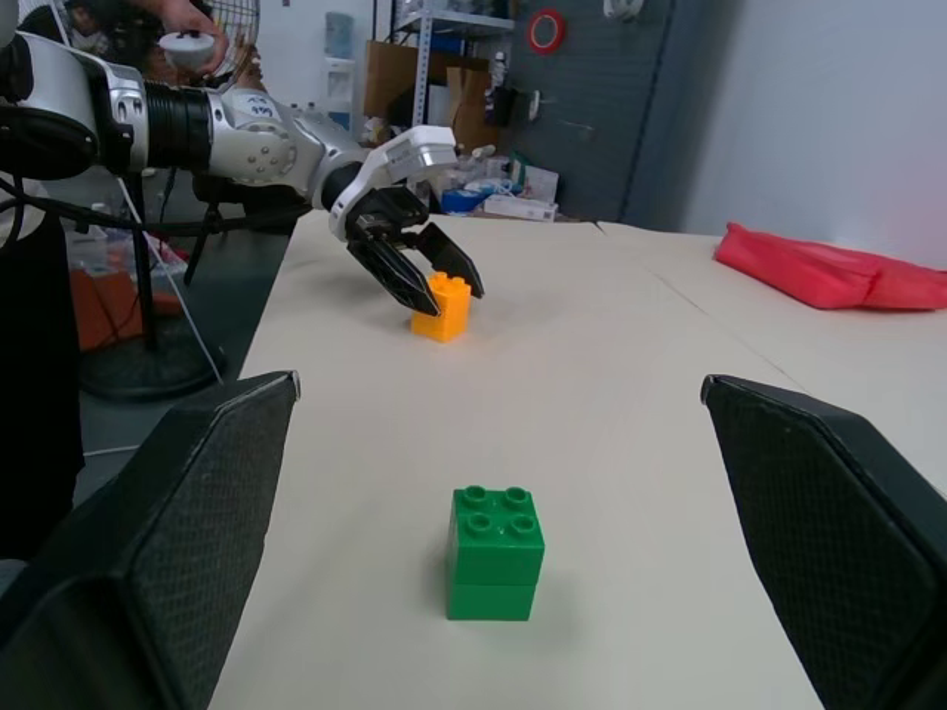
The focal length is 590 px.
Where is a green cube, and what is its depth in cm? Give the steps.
Location: (497, 553)
Endpoints: (494, 620), (497, 490)
Span in the image = √((497 − 494)² + (620 − 490)²) = 130 px
Physical span ≈ 4.6 cm
Depth = focal length × physical span / span in the image = 590 × 4.6 / 130 = 20.9 cm
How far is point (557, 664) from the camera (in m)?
0.199
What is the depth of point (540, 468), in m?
0.295
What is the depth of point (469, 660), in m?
0.196
